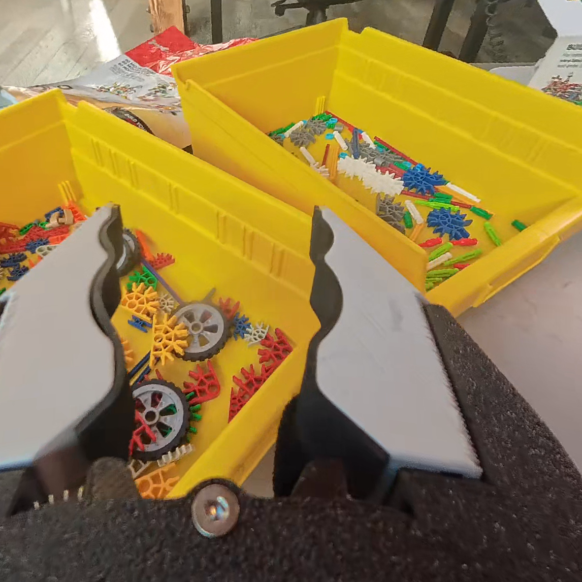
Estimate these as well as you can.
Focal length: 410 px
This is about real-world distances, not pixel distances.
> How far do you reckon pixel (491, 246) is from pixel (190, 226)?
252 mm.
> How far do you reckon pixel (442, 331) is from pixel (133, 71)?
576 mm.
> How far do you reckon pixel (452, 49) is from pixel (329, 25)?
2360 mm.
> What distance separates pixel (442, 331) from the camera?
93 mm.
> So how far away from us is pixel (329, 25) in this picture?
416 mm.
